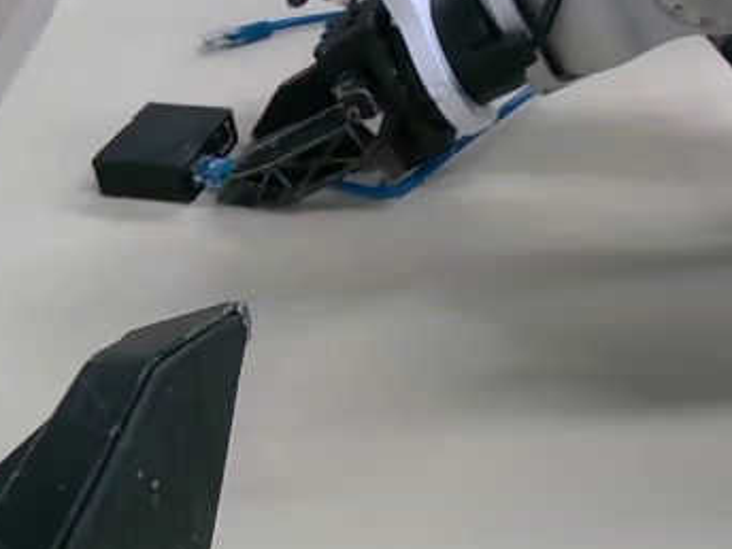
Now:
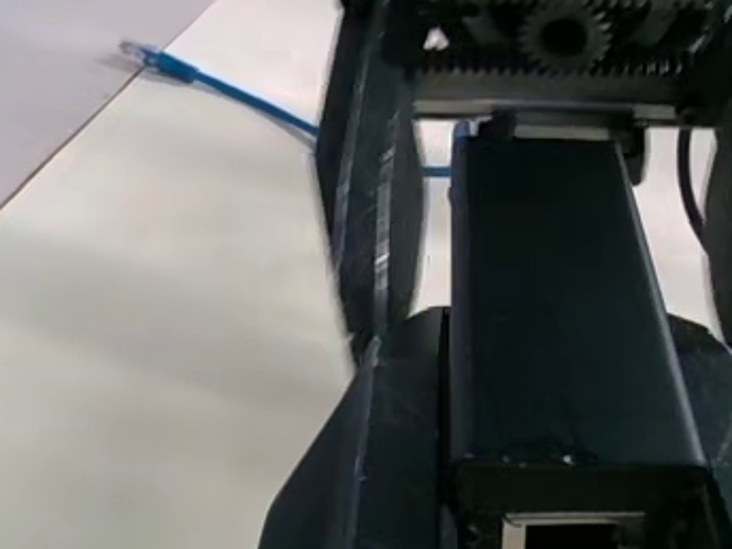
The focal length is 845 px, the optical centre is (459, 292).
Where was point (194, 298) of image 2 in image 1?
hidden
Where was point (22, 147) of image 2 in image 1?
out of view
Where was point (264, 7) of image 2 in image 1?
[76, 57]
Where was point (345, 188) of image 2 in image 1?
moved
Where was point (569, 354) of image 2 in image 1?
on the gripper
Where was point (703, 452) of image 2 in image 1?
on the gripper
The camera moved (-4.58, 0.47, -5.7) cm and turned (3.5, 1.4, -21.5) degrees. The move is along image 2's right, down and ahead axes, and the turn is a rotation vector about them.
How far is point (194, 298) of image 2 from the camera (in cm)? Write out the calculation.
Match in image 1: hidden, so can't triangulate
Depth by eye ≈ 31.6 cm
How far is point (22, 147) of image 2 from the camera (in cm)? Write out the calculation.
Match in image 1: out of view, so can't triangulate
Depth by eye ≈ 35.6 cm
